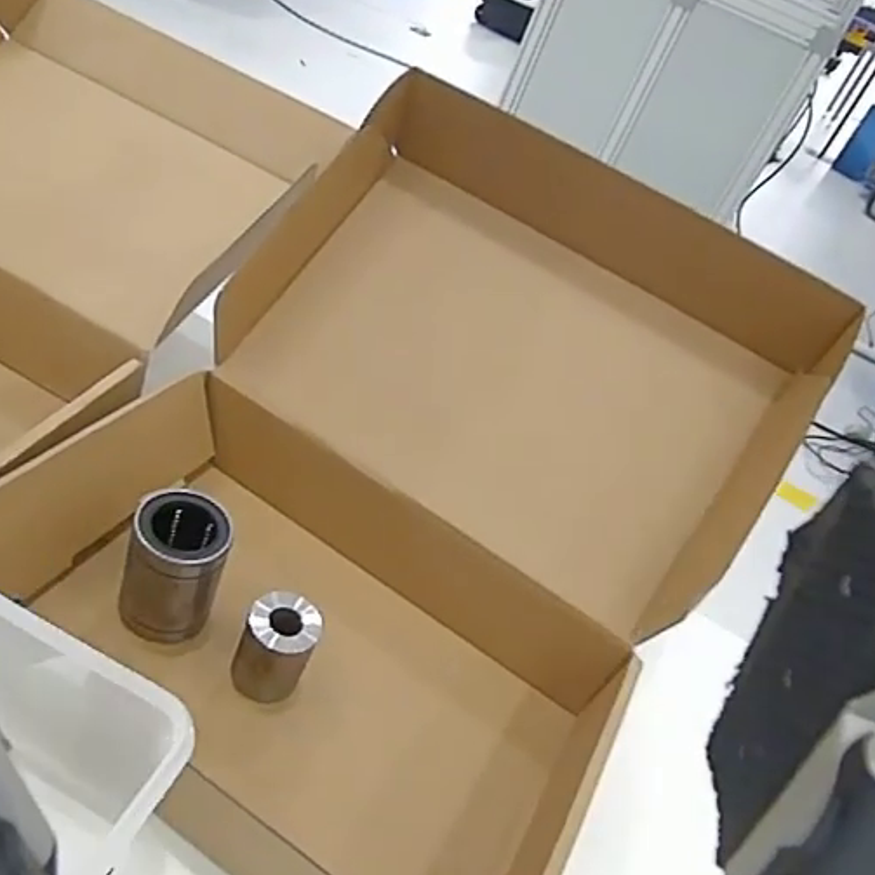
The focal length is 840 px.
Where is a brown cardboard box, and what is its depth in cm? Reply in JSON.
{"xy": [501, 409], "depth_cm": 50.5}
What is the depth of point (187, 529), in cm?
44.4
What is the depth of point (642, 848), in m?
0.453
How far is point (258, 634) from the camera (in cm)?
41.1
